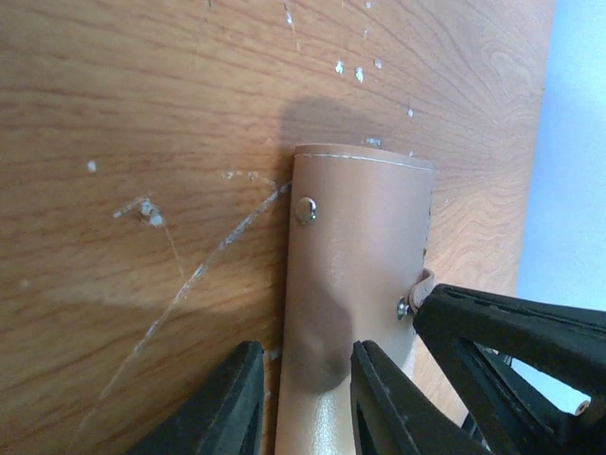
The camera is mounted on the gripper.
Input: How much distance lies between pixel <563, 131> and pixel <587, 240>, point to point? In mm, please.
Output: 155 millimetres
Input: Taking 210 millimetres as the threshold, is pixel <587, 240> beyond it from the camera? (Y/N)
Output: Y
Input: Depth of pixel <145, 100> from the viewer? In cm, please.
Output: 6.6 centimetres
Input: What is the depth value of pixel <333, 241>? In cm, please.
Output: 9.2 centimetres
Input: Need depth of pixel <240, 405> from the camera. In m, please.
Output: 0.073 metres
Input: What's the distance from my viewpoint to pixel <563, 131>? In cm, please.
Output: 50.5 centimetres
